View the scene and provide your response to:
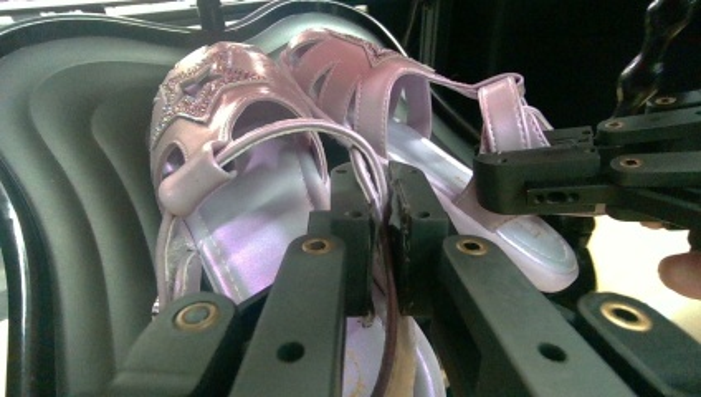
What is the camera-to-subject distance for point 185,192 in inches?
4.24

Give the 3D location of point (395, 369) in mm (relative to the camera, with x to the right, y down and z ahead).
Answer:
(12, 44, 92)

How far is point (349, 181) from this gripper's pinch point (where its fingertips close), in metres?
0.005

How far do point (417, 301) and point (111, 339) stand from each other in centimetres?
12.3

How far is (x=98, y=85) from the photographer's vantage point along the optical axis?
20.1 centimetres

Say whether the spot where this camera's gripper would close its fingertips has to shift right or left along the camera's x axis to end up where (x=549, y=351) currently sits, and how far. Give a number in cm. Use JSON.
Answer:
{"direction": "right", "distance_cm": 2.4}

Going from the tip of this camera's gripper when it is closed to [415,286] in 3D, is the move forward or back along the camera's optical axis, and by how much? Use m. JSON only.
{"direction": "back", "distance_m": 0.021}

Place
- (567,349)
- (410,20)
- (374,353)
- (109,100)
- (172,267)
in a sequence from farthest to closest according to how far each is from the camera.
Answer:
(410,20) → (109,100) → (172,267) → (374,353) → (567,349)

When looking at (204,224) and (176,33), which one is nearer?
(204,224)

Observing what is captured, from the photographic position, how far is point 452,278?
71 millimetres

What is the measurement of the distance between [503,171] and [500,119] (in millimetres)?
21

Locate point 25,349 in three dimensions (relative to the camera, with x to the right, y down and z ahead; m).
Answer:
(-0.115, 0.053, 0.126)

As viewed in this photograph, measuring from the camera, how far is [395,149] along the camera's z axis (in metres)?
0.191

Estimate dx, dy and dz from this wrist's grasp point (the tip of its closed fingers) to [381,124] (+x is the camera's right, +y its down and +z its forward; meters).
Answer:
(0.008, -0.027, 0.044)

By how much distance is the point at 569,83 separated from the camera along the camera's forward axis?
1.232m

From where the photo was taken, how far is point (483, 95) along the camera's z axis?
137 millimetres

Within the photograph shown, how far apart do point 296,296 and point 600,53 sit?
143.0cm

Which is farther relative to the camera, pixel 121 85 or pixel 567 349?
pixel 121 85

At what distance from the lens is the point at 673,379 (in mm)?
47

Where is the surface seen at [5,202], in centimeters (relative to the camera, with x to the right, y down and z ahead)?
(-14.8, 0.2, 15.3)

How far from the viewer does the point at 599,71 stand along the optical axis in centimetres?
116.0

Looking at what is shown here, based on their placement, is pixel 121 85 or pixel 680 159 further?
pixel 121 85

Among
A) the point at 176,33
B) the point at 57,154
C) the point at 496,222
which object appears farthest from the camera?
the point at 176,33

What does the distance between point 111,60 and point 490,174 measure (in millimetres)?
222

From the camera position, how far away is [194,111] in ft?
0.397

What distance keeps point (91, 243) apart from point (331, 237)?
0.131 meters
